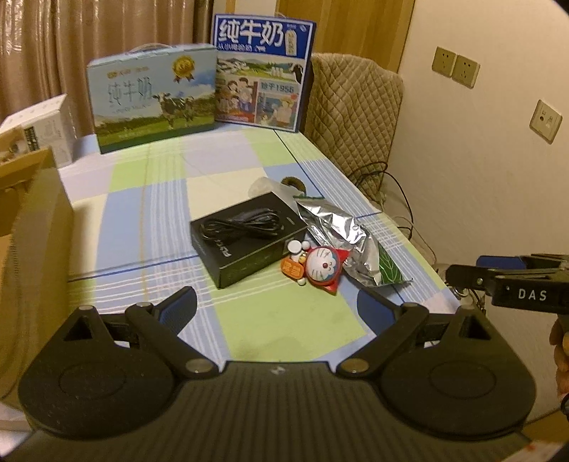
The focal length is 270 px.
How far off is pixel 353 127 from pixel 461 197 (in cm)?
42.8

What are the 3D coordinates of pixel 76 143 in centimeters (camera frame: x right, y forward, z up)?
(-50.4, 49.9, 20.8)

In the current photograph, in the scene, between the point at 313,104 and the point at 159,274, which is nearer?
the point at 159,274

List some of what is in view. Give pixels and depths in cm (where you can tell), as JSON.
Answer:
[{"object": "black box", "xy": [247, 240], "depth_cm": 30.3}, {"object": "brown ring", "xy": [293, 182]}, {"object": "coiled black cable", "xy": [239, 223]}, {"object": "green leaf", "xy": [347, 238], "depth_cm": 34.1}, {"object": "Doraemon toy", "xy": [318, 264], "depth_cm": 29.5}]

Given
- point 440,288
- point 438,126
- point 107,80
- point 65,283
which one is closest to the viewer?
point 65,283

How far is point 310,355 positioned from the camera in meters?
0.252

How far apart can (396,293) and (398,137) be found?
779 millimetres

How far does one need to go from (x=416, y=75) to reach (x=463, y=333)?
962 mm

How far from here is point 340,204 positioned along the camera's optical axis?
446mm

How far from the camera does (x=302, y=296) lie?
0.307 meters

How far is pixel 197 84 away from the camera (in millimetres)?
490

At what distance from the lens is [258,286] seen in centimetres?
31.0

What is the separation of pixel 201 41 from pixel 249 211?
1.284 meters

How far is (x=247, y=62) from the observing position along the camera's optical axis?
0.517m

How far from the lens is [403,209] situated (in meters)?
0.963

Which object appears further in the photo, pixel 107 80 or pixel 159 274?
pixel 107 80

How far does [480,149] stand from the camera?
23.71 inches

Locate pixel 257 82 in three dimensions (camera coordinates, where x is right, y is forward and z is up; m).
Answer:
(-0.048, 0.547, 0.331)
